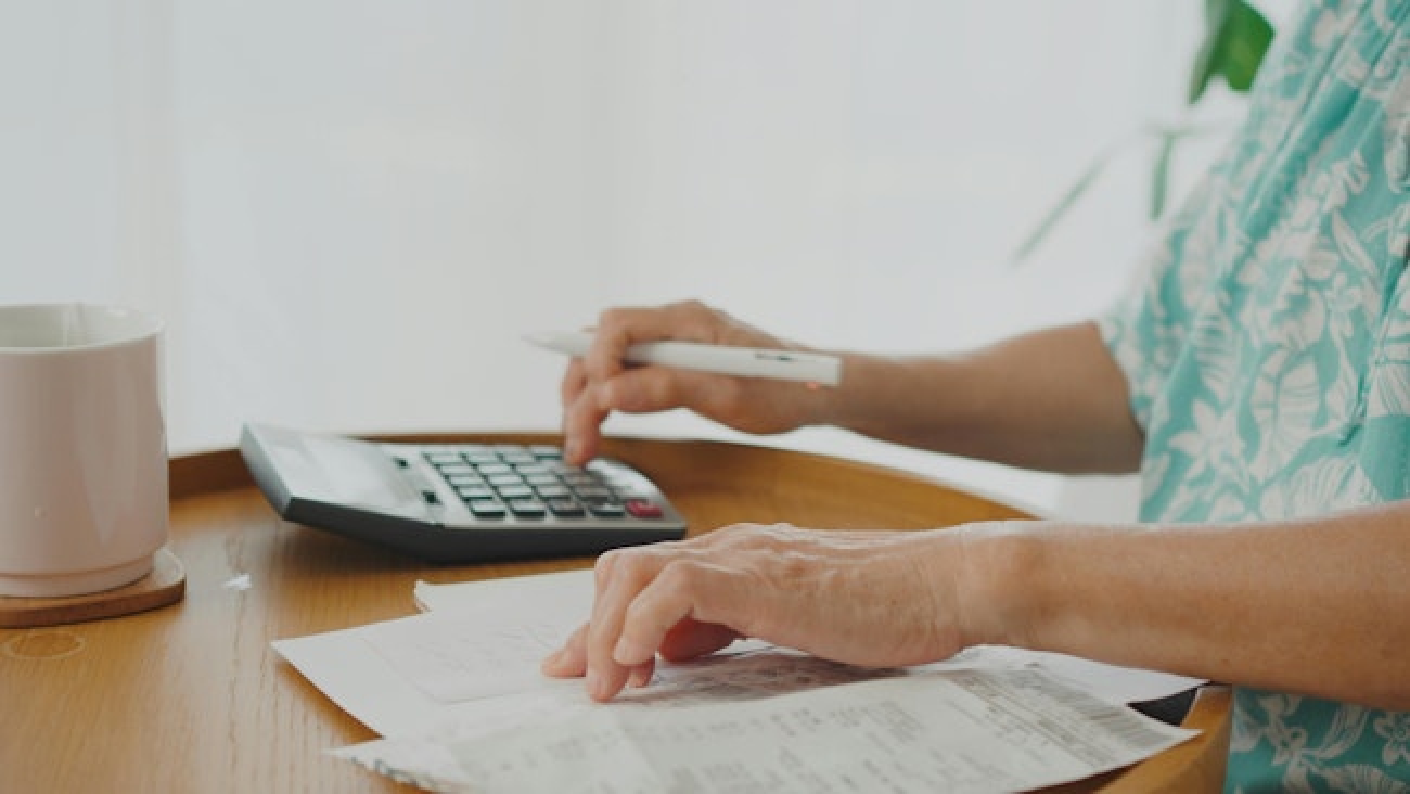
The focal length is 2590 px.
Please tell me how long the white pen near (710, 359) is. No need to be exact. Tell me briefly.
Answer:
It measures roughly 5 inches.
What's the end-to-end length of the plastic calculator casing near (458, 495)? No need to be exact. Tell me briefly.
Answer:
My estimate is 7 inches.
